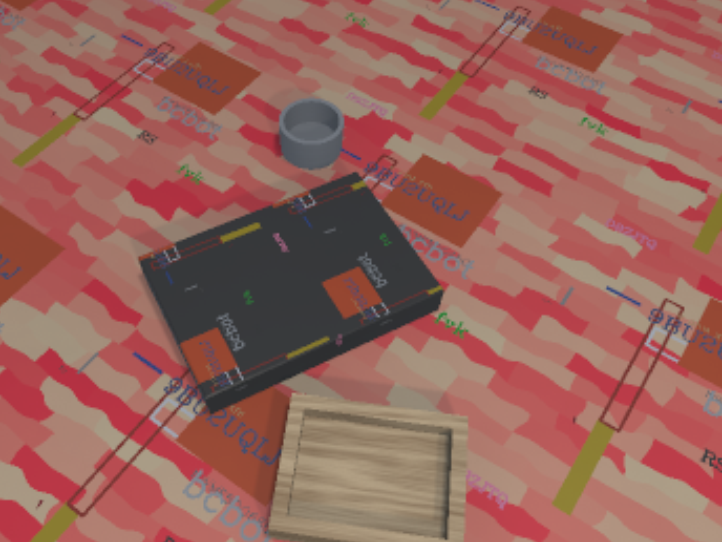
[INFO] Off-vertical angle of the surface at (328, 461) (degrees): 90
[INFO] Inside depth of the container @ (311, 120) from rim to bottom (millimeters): 14
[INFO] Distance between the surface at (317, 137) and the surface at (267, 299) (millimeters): 115
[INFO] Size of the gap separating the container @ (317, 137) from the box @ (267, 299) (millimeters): 23
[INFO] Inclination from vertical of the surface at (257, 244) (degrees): 90
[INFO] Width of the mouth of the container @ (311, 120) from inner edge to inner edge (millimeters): 29
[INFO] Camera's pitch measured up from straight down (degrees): 36
